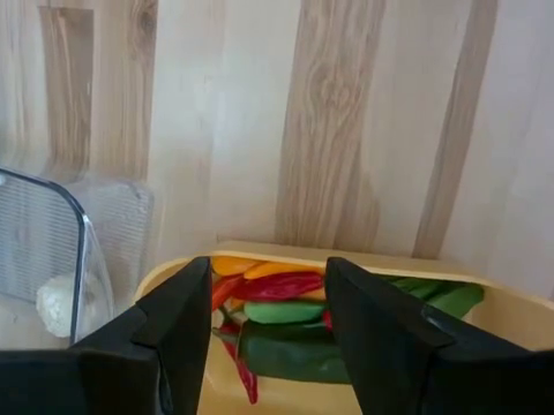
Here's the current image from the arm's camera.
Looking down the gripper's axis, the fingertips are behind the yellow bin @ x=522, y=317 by 0.057 m.
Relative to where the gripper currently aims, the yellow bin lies 0.131 m right and 0.056 m down.
